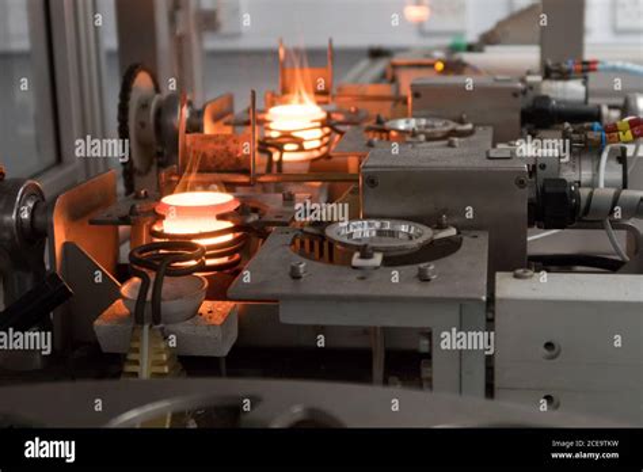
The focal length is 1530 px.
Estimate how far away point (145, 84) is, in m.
1.911
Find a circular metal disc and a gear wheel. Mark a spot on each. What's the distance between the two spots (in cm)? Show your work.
Circular metal disc: at (380, 235), depth ≈ 134.5 cm
Gear wheel: at (125, 114), depth ≈ 181.4 cm
Gap across the image ≈ 31.8 cm
Depth gap = 181.4 - 134.5 = 46.9 cm
Total distance = √(gap across the image² + depth gap²) = √(31.8² + 46.9²) = 56.7 cm
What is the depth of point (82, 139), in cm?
214.8
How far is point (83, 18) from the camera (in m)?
2.147
